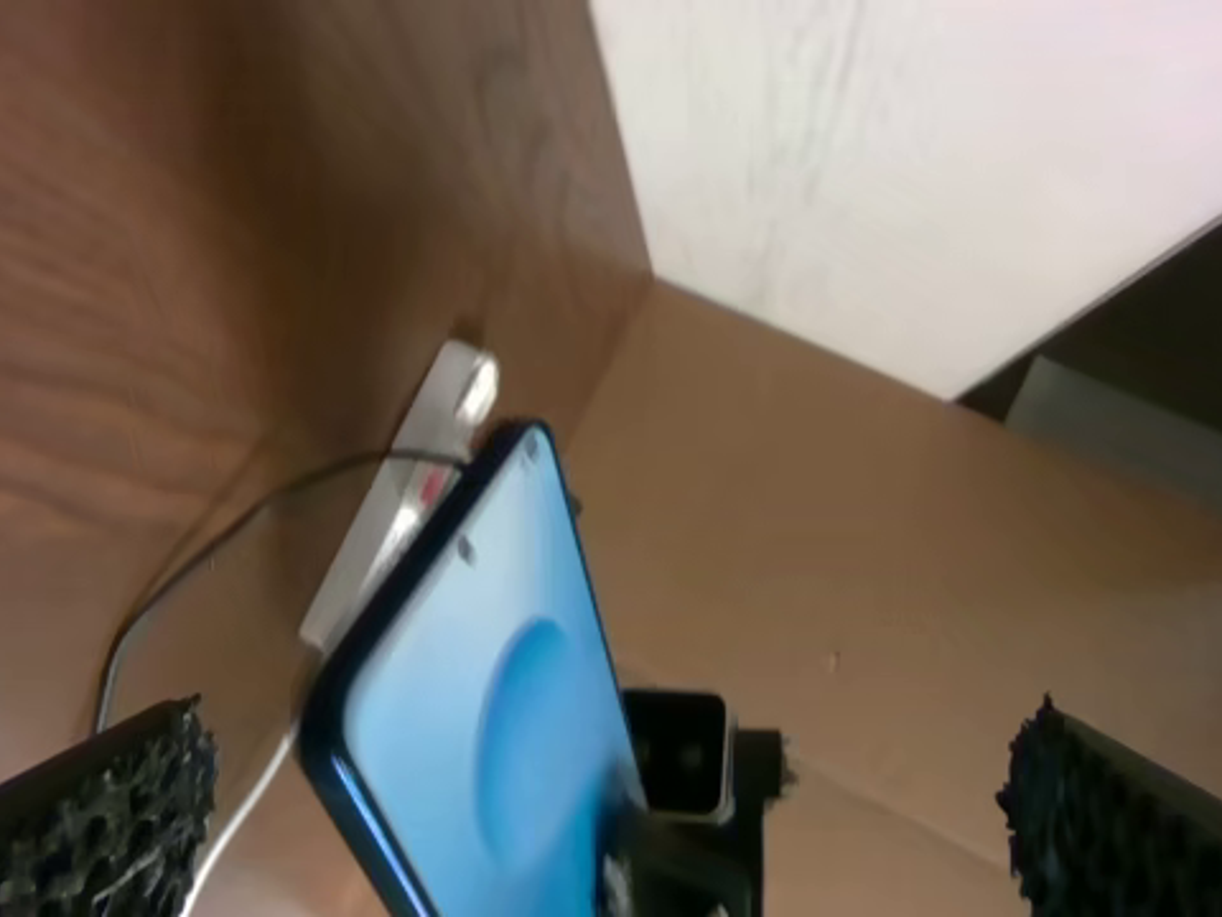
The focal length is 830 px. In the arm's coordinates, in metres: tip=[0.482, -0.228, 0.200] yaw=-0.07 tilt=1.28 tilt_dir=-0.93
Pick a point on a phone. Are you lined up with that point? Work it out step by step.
Phone: at (467, 747)
Going straight down, the gripper lands at: (373, 632)
Offset right in the image ≈ -0.009 m, after correcting for the viewing angle (in raw pixels, the point is right of the landing spot)
Offset up in the image ≈ -0.028 m
Image right, in the arm's axes = (cos(yaw), sin(yaw)) = (cos(-0.07), sin(-0.07)) = (0.998, -0.070)
Image up, in the arm's axes = (-sin(yaw), cos(yaw)) = (0.070, 0.998)
Move = offset right * image right + offset up * image up = -0.009 * (0.998, -0.070) + (-0.028) * (0.070, 0.998) = (-0.011, -0.027) m
Goal = tip + move = (0.482, -0.228) + (-0.011, -0.027) = (0.471, -0.255) m
Distance to move = sqrt((-0.011)^2 + (-0.027)^2) = 0.029 m
Lined up (within 0.02 m)? 0.029 >= 0.02, so no
